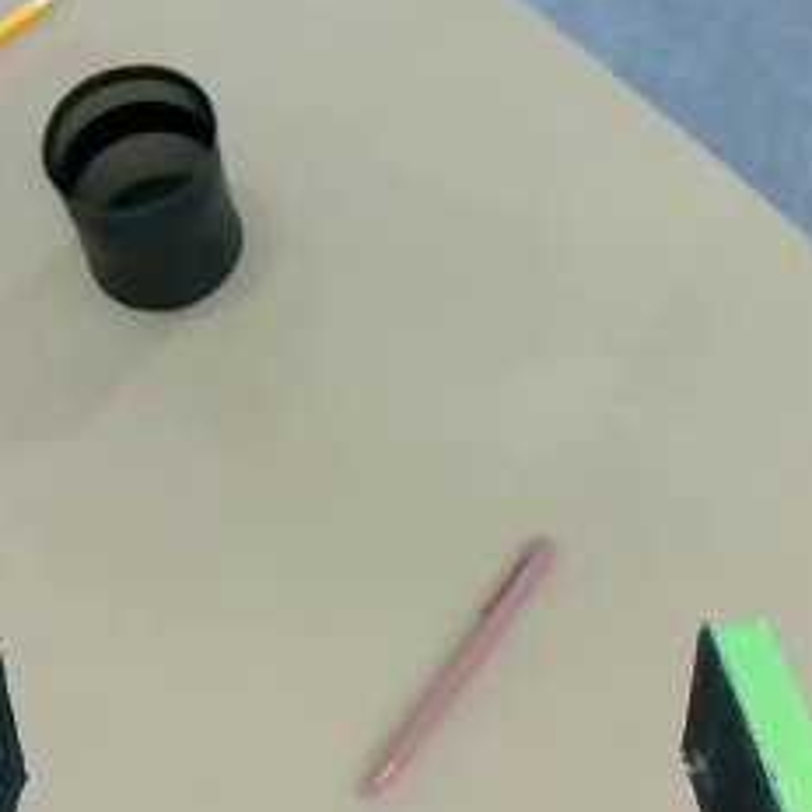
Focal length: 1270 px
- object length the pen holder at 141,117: 4.8 inches
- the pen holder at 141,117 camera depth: 23.8 inches
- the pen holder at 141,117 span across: 2.7 inches
